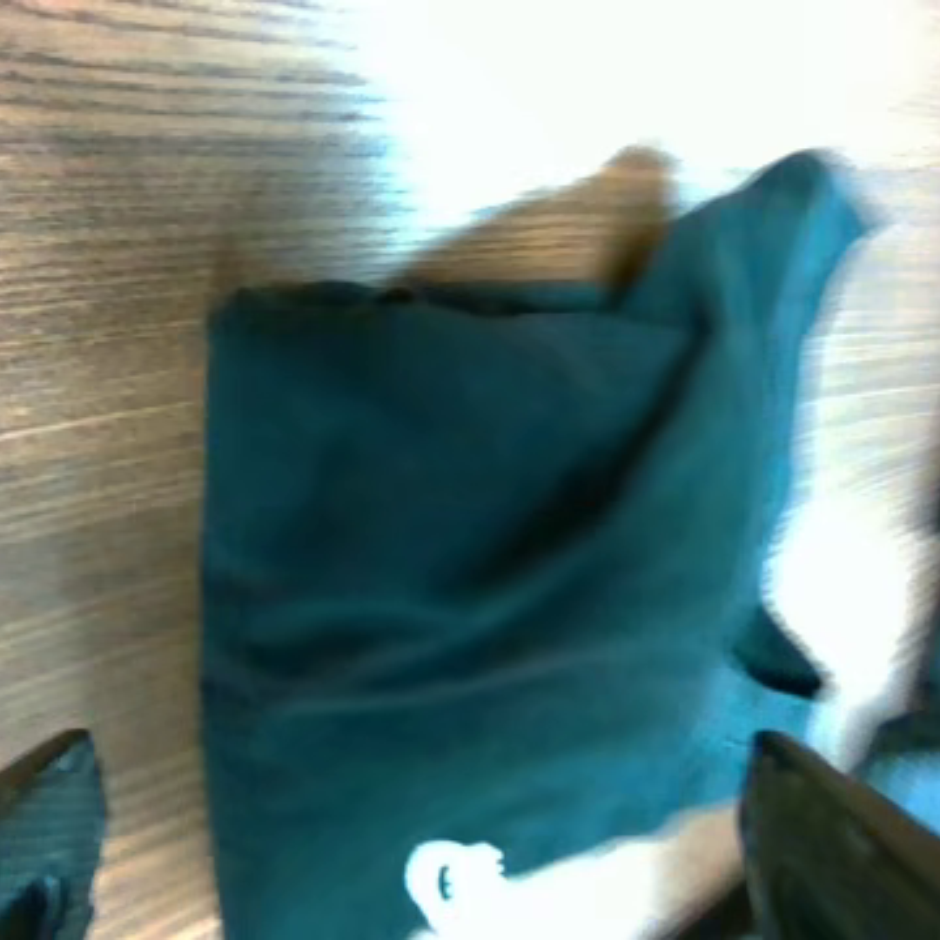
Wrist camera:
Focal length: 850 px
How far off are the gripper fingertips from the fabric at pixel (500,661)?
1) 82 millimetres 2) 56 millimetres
1)
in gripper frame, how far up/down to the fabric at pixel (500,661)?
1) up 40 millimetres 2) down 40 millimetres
2)
